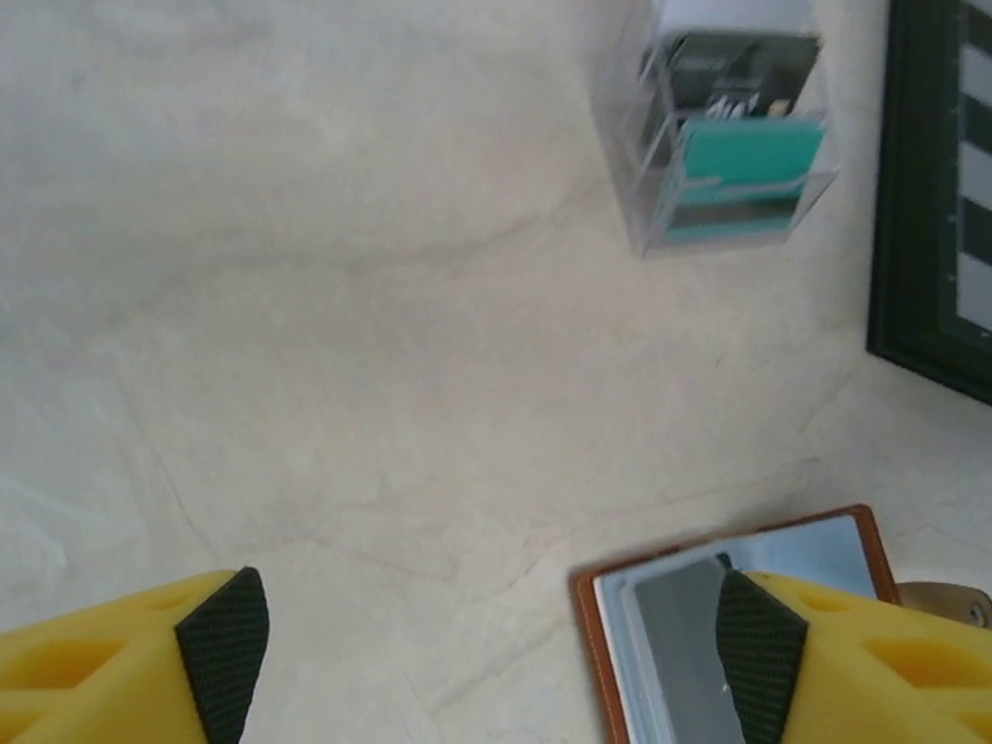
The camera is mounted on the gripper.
alignment offset from the gripper's centerline to the card holder near (735, 161) ... right by 4.9 inches / up by 1.4 inches
the grey card near (682, 636) offset from the jaw tips along pointing direction ... 4.7 inches
depth to the card holder near (735, 161) ... 11.9 inches
